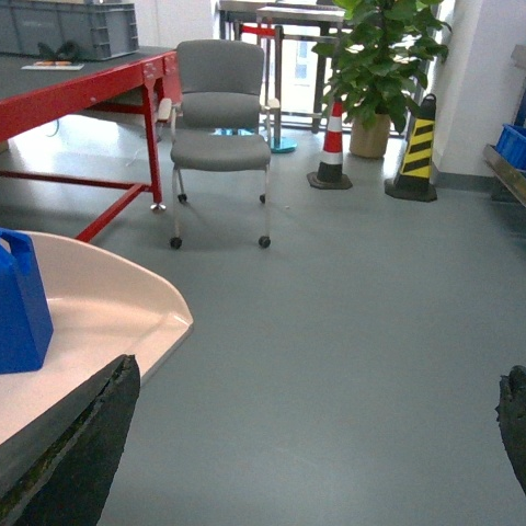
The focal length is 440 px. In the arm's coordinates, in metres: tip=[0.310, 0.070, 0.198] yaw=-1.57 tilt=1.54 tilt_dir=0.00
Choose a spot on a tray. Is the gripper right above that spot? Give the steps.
Tray: pixel (84, 317)
Going straight down, the gripper lands: below the image
Offset right in the image ≈ -0.150 m
Offset up in the image ≈ 0.173 m
Image right, in the arm's axes = (cos(yaw), sin(yaw)) = (cos(-1.57), sin(-1.57)) = (0.001, -1.000)
Image up, in the arm's axes = (-sin(yaw), cos(yaw)) = (1.000, 0.001)
Move = offset right * image right + offset up * image up = -0.150 * (0.001, -1.000) + 0.173 * (1.000, 0.001) = (0.173, 0.150) m
Goal = tip + move = (0.310, 0.070) + (0.173, 0.150) = (0.483, 0.220) m
Length of the move = sqrt(0.173^2 + 0.150^2) = 0.229 m
Lined up (within 0.02 m)? 0.229 >= 0.02, so no
